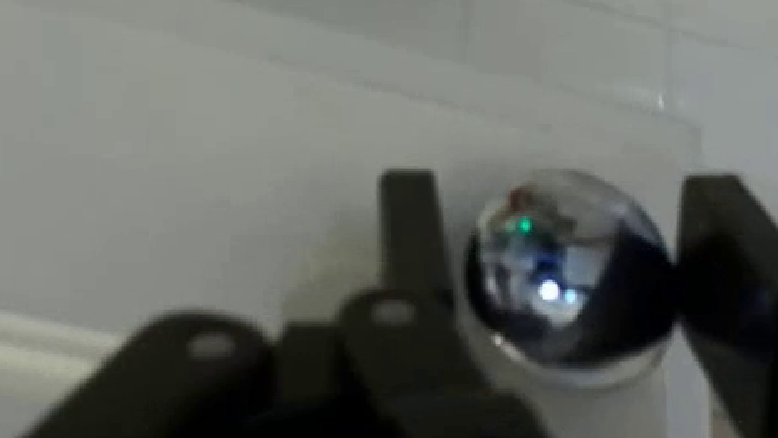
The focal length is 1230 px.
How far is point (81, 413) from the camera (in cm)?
10.8
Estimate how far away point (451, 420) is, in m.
0.10
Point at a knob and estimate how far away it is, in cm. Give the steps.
Position in the image: (567, 276)
Opposite edges: (569, 172), (569, 376)
Span in the image = 376 - 172 = 204 px
Actual span: about 2.9 cm
Distance = focal length * actual span / span in the image = 1230 * 2.9 / 204 = 17.5 cm
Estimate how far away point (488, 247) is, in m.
0.17
